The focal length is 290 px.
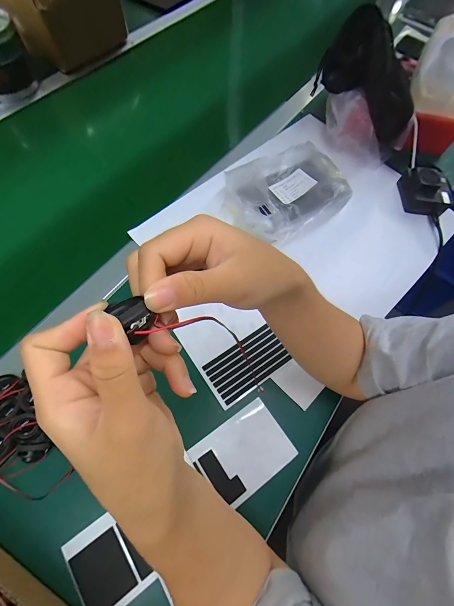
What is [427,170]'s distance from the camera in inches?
19.51

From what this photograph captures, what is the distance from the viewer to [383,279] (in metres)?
0.521

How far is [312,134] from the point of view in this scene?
0.548 meters

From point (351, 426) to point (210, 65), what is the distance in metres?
1.284

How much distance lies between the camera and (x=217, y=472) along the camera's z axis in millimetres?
339

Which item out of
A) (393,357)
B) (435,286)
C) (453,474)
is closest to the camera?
(453,474)

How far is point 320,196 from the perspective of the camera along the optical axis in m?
0.466

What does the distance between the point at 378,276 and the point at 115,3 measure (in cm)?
80.5

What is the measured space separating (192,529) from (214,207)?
443 millimetres

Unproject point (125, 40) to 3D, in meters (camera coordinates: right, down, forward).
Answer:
(-0.243, -0.631, 0.686)

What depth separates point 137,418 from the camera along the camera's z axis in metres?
0.131

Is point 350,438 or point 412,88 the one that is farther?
point 412,88

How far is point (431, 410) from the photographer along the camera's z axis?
243 millimetres

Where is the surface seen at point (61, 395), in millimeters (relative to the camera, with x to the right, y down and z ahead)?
(-76, 42, 131)

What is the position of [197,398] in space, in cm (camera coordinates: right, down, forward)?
(-3.8, 12.4, 37.2)

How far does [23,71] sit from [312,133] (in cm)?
60.1

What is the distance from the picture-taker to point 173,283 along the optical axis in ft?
0.489

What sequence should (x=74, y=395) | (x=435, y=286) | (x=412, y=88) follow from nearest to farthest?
(x=74, y=395)
(x=412, y=88)
(x=435, y=286)

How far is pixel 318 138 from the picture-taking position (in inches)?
21.46

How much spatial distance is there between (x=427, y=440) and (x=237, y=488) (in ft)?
0.680

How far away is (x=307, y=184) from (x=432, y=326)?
0.318 m

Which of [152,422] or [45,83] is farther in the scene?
[45,83]

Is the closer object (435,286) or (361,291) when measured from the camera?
(361,291)
